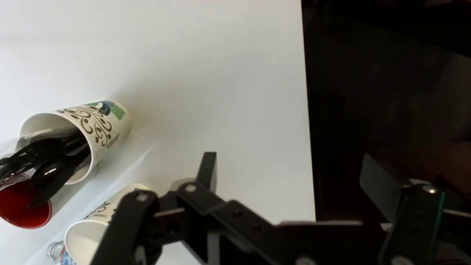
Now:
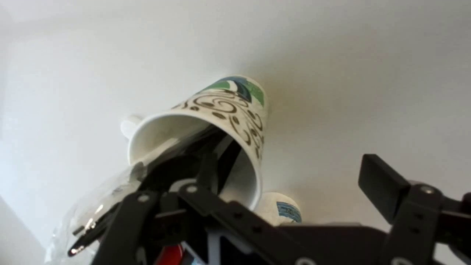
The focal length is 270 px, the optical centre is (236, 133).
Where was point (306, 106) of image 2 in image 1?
[153, 123]
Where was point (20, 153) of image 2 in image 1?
out of view
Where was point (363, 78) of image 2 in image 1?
[182, 109]
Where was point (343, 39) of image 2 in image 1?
[170, 86]
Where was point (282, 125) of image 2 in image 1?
[140, 135]
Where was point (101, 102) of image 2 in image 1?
[14, 109]
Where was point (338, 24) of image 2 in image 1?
[166, 78]
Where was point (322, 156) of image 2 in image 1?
[165, 157]
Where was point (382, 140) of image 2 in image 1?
[197, 147]
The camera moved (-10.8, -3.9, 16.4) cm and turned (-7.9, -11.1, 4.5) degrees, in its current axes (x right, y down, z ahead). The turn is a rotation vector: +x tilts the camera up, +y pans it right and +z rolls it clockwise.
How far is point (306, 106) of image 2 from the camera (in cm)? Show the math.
Same point in image 1: (153, 123)
Lens distortion: small
Corrected for the turn = (153, 123) rotated by (7.9, 11.1, -4.5) degrees = (205, 91)
Disparity in x = 205 − 306 = -101 px
Pixels from centre = 205 − 236 = -31 px
Depth = (focal length × move right − pixels from centre × move ahead) ÷ disparity = (270 × (-10.8) − (-31) × 16.4) ÷ (-101) = (-2916 − (-508.4)) ÷ (-101) = -2407.6 ÷ (-101) = 23.8 cm
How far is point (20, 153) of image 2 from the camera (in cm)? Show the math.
Same point in image 1: out of view, so can't triangulate
Depth by eye ≈ 39.4 cm
